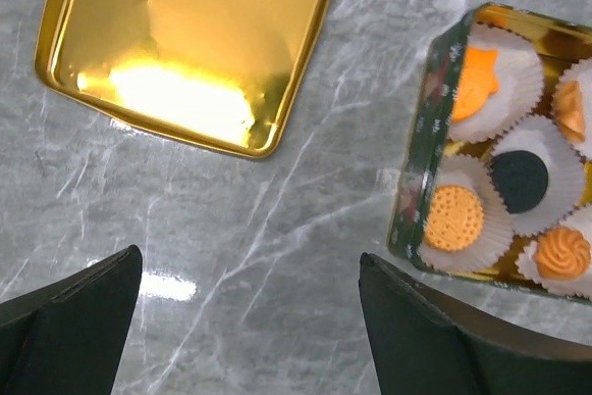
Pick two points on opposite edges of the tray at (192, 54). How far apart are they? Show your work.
Real span ~ 18.2 cm
Edges: (46, 0), (305, 64)
Span in the image = sqrt((305 - 46)**2 + (64 - 0)**2) = 267 px
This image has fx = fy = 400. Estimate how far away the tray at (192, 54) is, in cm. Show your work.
Distance from the camera = focal length * real span / span in the image = 400 * 18.2 / 267 = 27.3 cm
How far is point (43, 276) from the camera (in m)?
0.289
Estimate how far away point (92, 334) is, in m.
0.109
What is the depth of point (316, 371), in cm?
30.5
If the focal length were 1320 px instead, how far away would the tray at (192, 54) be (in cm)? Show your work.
Distance from the camera = focal length * real span / span in the image = 1320 * 18.2 / 267 = 90.0 cm
